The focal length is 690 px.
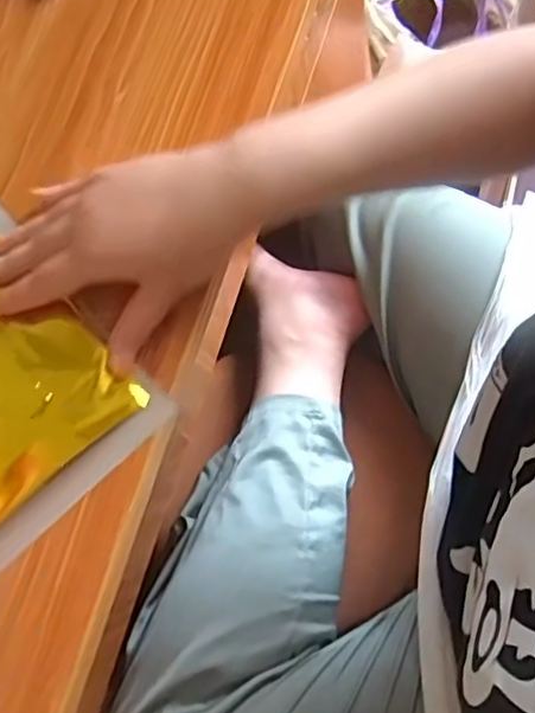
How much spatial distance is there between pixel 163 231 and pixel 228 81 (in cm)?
14.6

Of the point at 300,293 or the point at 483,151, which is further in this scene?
the point at 300,293

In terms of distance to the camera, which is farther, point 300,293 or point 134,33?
point 300,293

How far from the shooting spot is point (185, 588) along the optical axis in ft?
2.00

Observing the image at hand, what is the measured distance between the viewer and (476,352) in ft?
1.90

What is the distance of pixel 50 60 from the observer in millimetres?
466

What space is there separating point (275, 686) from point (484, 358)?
0.30 metres

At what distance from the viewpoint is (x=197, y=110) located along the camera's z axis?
18.13 inches

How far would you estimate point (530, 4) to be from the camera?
1.28 m

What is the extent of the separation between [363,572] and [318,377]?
19.2cm

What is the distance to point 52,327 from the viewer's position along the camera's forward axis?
0.43 m

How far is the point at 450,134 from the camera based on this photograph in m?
0.39

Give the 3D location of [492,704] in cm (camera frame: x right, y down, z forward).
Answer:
(9.7, 14.4, 30.4)

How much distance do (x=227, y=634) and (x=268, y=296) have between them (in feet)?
0.98

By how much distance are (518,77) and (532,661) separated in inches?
12.02

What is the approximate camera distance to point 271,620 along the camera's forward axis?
1.850 feet

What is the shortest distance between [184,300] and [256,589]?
0.877ft

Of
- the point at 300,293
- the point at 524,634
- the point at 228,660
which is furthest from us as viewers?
the point at 300,293

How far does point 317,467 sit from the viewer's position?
0.63 m

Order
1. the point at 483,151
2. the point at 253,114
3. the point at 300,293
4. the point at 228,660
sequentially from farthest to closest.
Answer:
1. the point at 300,293
2. the point at 228,660
3. the point at 253,114
4. the point at 483,151

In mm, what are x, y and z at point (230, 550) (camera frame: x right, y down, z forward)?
(-24, 150, 594)

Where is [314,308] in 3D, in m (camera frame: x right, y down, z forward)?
(0.050, -0.051, 0.682)

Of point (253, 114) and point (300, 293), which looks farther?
point (300, 293)
